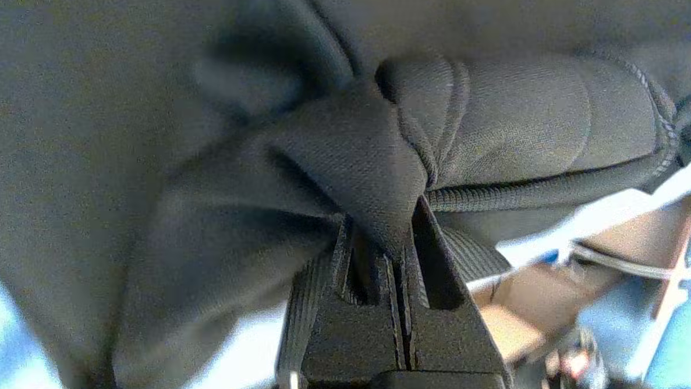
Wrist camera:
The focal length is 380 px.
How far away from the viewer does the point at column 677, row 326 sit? About 1.120 m.
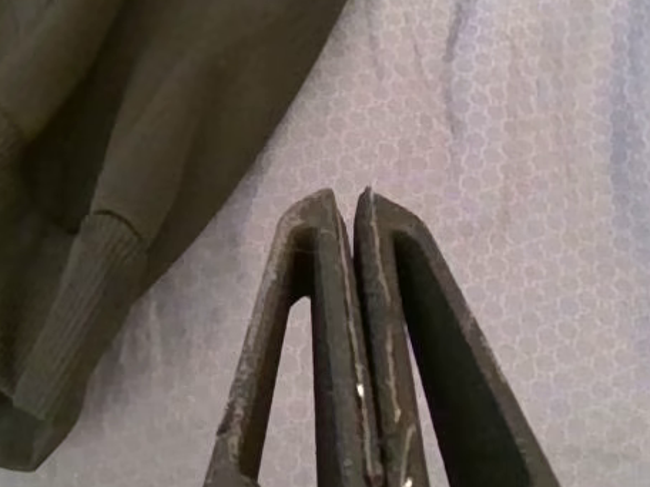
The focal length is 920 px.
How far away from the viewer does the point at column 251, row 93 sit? About 0.306 m.
